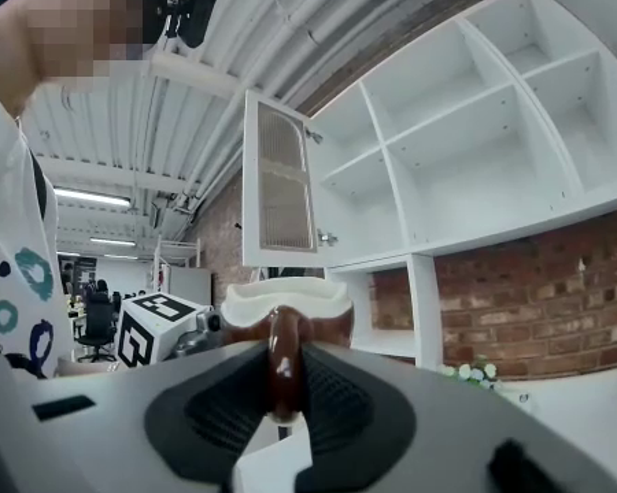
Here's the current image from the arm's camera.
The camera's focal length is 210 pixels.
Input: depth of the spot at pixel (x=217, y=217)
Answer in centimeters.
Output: approximately 250 cm
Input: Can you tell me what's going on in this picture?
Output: A wrist or hand-held camera looks out over a gripper in a room with brick walls, a white ceiling, open white shelving with a cabinet door ajar, and an office chair in the background.
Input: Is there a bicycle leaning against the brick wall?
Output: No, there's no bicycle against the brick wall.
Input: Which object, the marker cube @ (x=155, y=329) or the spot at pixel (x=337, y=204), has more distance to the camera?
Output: the spot at pixel (x=337, y=204)
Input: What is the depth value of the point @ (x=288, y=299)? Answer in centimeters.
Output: approximately 12 cm
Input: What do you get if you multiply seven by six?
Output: Seven times six is forty-two.
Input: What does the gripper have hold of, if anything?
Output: It's holding a glossy brown object with a cream-coloured top by a narrow brown part that looks like a handle.
